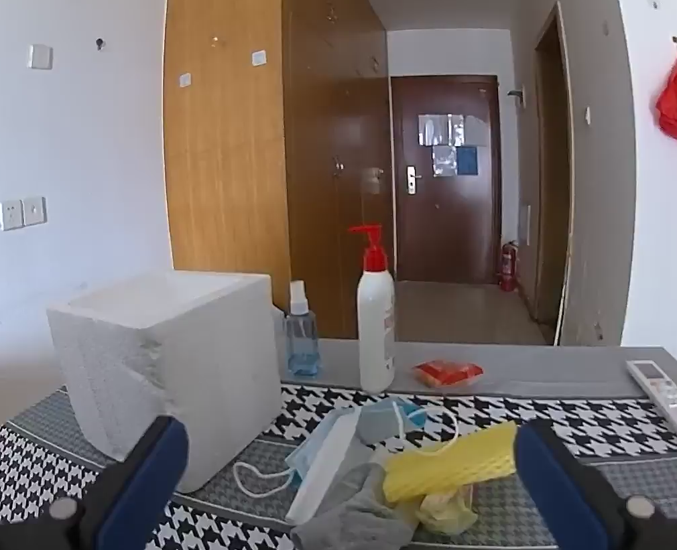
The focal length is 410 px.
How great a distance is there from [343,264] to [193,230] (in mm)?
928

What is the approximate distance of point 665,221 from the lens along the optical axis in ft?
3.50

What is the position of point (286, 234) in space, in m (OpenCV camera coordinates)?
(-0.202, -0.160, 1.591)

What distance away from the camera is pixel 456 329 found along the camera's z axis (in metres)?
2.73

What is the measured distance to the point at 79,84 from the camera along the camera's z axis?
114.9 cm

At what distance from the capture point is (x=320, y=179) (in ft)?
6.31

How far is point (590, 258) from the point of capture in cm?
160.0

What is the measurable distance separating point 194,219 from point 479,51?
3220mm

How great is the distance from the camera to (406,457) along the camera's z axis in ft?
0.99

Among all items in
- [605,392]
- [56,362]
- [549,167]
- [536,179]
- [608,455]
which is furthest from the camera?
[536,179]

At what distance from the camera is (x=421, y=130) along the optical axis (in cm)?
370.7

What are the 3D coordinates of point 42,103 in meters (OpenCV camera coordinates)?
(-0.978, -0.588, 1.011)

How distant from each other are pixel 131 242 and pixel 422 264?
9.802ft

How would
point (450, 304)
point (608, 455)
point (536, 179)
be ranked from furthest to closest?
1. point (450, 304)
2. point (536, 179)
3. point (608, 455)

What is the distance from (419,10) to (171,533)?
3848mm

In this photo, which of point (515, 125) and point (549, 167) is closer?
point (549, 167)

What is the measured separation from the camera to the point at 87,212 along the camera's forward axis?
127.3 cm

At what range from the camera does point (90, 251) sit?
129.4 centimetres

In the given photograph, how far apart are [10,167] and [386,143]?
3.09 metres

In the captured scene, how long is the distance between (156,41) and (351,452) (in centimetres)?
186.6

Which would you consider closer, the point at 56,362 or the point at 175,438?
the point at 175,438

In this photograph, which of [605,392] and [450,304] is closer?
[605,392]

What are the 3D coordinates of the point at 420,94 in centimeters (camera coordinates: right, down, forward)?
(77.2, -175.0, 363.1)
